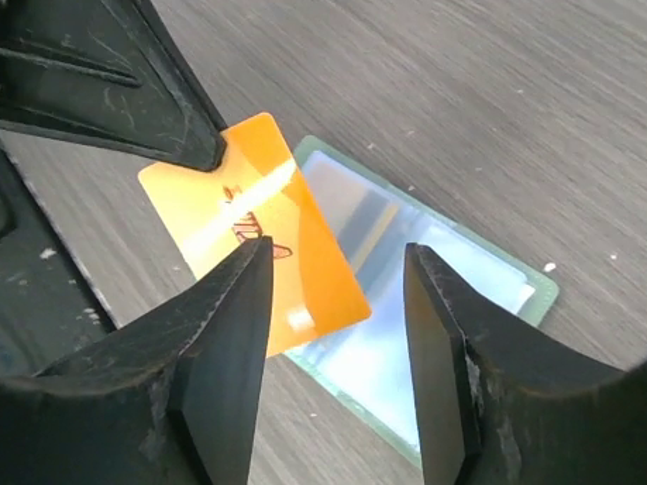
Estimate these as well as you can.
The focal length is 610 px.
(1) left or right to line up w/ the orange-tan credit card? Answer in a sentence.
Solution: Horizontally, the orange-tan credit card is offset from the gripper to the left.
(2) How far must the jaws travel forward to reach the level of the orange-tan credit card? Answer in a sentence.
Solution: Along the tool axis, the orange-tan credit card sits beyond the tool tip by 1.9 in.
